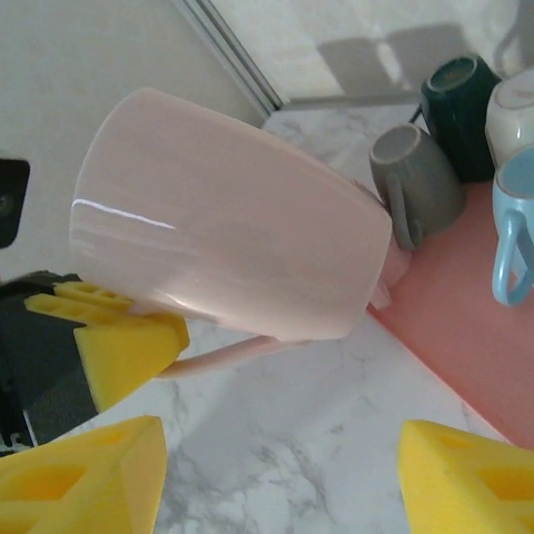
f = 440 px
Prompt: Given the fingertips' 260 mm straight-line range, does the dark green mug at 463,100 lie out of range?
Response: Yes.

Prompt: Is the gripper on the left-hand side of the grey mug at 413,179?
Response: Yes.

